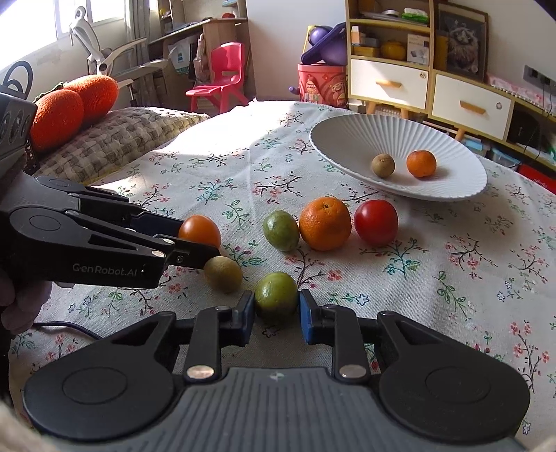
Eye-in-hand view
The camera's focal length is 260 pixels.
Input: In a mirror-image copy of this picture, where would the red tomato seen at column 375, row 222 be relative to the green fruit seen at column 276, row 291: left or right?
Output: Left.
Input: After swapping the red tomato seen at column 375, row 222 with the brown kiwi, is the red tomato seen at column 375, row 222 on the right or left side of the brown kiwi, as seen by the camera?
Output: Left.
